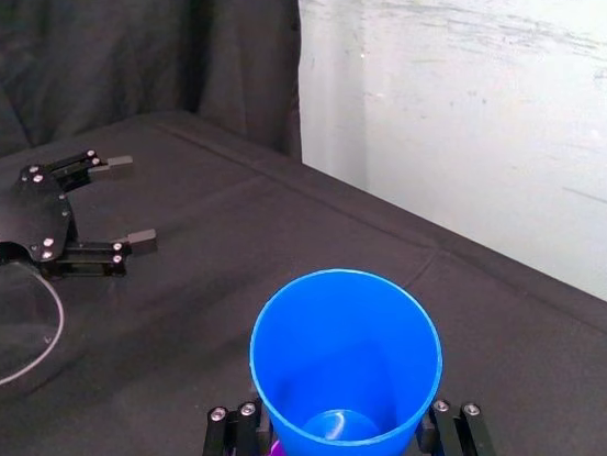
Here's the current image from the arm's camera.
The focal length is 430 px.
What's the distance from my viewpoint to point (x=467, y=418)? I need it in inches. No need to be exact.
The distance between the lens and point (x=467, y=418) is 6 in.

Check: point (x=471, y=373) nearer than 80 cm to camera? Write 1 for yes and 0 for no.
1

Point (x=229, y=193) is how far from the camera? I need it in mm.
Point (x=229, y=193) is at a depth of 549 mm.

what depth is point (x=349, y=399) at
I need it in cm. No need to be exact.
In this image, the depth of point (x=349, y=399) is roughly 19 cm.

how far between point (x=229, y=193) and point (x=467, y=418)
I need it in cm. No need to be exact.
From point (x=229, y=193) to point (x=467, y=418) it is 44 cm.

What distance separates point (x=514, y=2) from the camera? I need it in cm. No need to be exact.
From the lens, point (x=514, y=2) is about 56 cm away.

